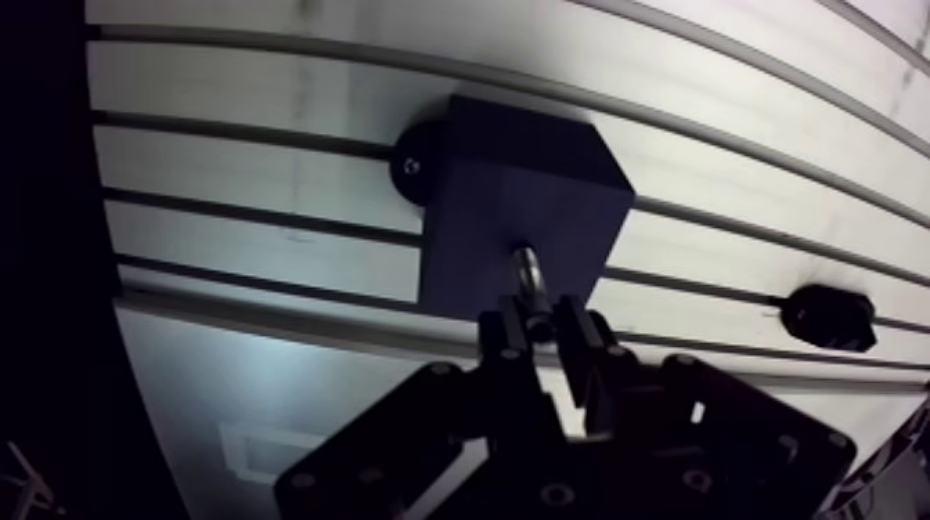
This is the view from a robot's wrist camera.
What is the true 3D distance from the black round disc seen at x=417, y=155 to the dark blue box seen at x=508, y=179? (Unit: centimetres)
7.1 cm
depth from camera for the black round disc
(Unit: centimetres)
25.2 cm
